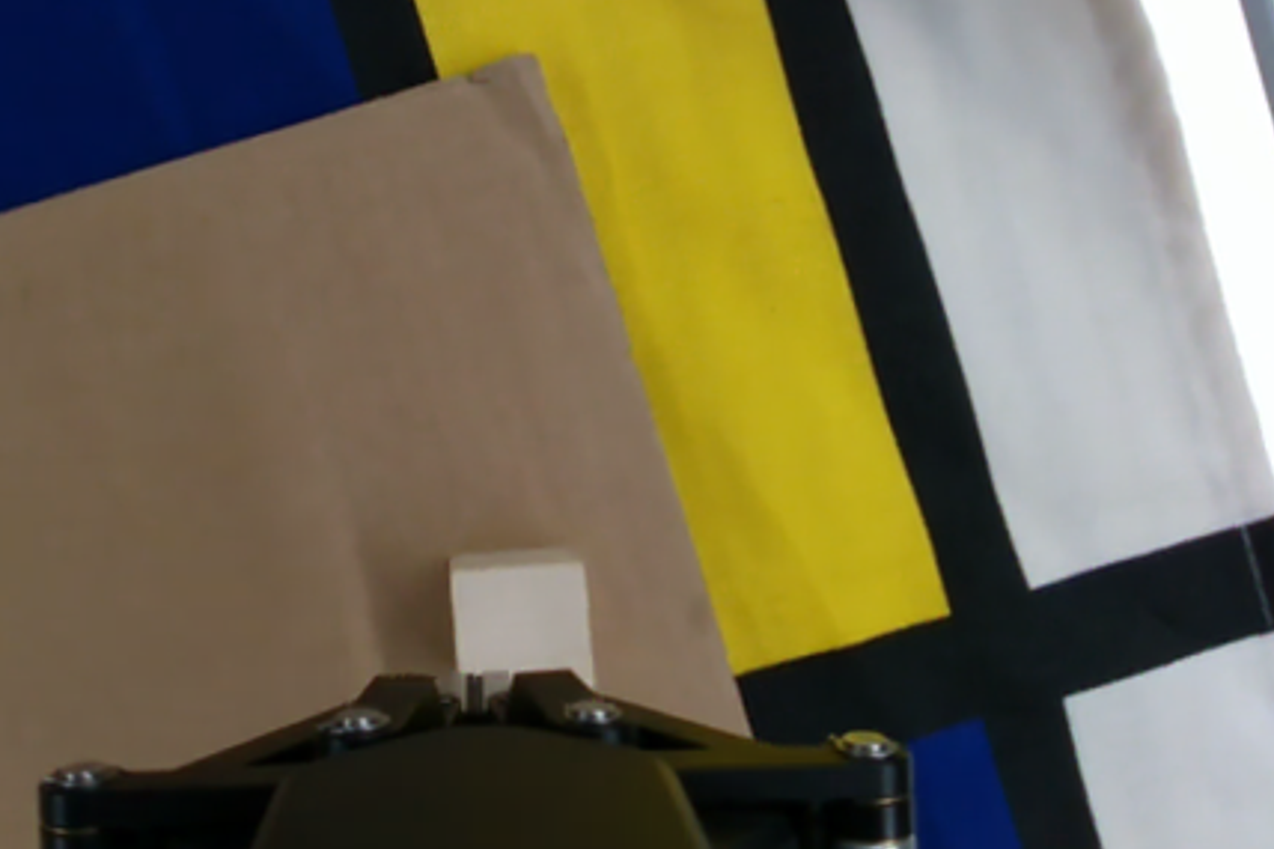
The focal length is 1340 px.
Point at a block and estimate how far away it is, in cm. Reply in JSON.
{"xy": [516, 618], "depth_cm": 30.2}
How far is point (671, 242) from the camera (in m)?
0.335
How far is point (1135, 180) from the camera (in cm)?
33.6
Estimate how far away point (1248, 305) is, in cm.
33.7
